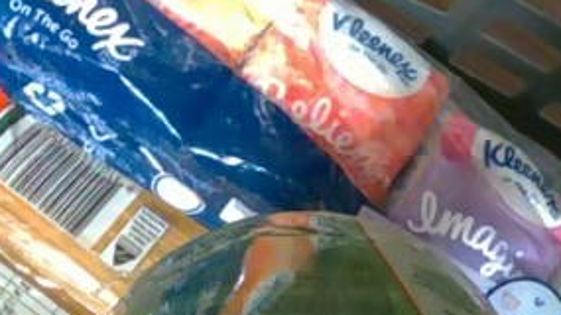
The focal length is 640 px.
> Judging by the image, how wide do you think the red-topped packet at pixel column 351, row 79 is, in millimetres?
Approx. 55 millimetres
